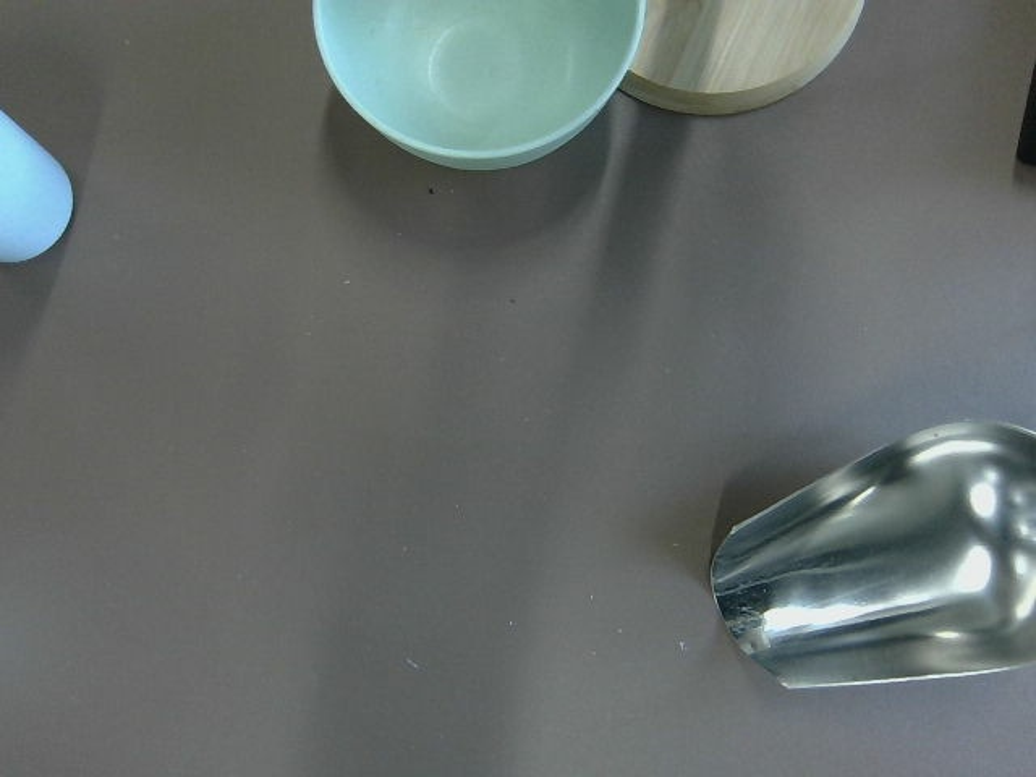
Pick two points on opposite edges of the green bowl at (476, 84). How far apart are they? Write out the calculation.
True span ≈ 11.3 cm
Edge pixels: (335, 84), (617, 84)
Apparent span = 617 - 335 = 282 px
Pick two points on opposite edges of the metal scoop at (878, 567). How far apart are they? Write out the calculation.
True span ≈ 9.5 cm
Edge pixels: (869, 454), (887, 680)
Apparent span = √((887 - 869)² + (680 - 454)²) = 227 px
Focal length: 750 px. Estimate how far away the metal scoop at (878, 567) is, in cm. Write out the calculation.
Depth = focal length × true span / apparent span = 750 × 9.5 / 227 = 31.4 cm
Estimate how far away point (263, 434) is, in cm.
34.6
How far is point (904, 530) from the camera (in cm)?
30.8
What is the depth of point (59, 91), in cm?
36.5
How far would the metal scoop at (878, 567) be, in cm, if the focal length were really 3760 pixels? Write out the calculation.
Depth = focal length × true span / apparent span = 3760 × 9.5 / 227 = 157.4 cm
